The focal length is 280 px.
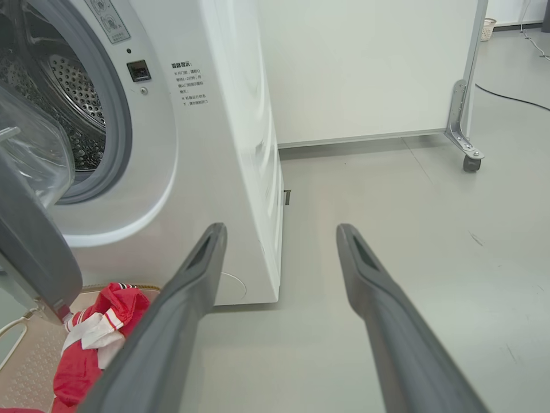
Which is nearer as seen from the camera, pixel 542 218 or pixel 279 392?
pixel 279 392

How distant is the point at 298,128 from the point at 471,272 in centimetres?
65.6

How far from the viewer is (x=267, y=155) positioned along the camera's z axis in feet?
2.049

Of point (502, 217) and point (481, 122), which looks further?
point (481, 122)

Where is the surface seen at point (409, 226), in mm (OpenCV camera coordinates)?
(344, 50, 724)

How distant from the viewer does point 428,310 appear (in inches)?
20.82

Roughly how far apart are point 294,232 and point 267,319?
27.0cm

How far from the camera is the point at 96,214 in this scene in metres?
0.446

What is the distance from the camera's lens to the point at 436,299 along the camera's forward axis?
54.6 cm

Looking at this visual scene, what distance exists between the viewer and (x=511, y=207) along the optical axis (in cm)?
72.2

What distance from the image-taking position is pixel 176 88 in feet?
1.029

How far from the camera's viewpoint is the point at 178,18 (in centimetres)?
27.7

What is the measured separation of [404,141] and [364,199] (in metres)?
0.415

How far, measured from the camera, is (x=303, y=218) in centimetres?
80.5

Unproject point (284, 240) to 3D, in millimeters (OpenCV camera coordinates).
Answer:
(23, 88, 749)

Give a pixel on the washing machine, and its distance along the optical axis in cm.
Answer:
(224, 143), 35.1 cm

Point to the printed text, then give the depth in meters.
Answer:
(188, 84), 0.312 meters

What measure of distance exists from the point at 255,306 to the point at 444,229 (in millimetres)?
499
